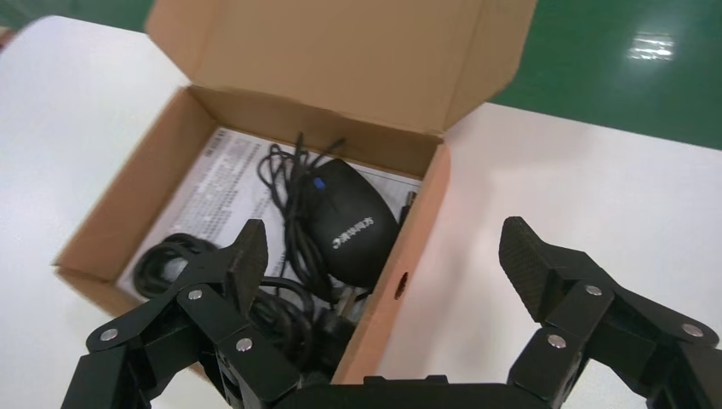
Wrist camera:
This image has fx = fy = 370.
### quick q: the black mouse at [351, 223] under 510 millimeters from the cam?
Yep

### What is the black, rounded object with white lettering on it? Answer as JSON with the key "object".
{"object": "computer mouse"}

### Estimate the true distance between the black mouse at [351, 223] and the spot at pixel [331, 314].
Straight line: 60 millimeters.

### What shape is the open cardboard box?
Rectangular

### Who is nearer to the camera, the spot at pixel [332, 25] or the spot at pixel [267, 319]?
The spot at pixel [267, 319] is nearer the lens.

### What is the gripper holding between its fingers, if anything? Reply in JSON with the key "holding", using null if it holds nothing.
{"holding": null}

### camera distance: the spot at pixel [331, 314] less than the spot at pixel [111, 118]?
Yep

